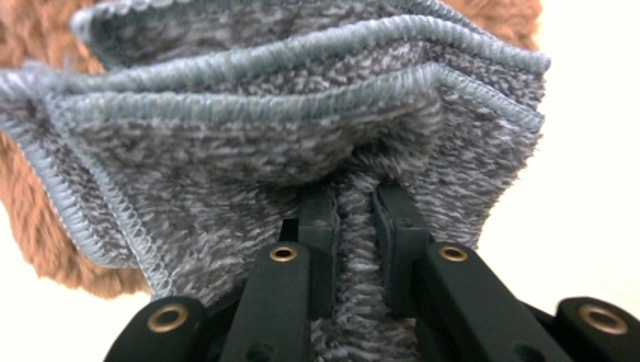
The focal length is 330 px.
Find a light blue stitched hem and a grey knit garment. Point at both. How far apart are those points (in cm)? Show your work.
Light blue stitched hem: at (231, 65), depth ≈ 7.1 cm
Grey knit garment: at (260, 97), depth ≈ 7.3 cm
Difference across the image ≈ 0.9 cm
Depth difference = 7.3 − 7.1 = 0.2 cm
Straight-line distance = √(difference across the image² + depth difference²) = √(0.9² + 0.2²) = 0.9 cm
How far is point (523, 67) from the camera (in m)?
0.084
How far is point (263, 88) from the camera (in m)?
0.074
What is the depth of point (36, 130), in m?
0.072
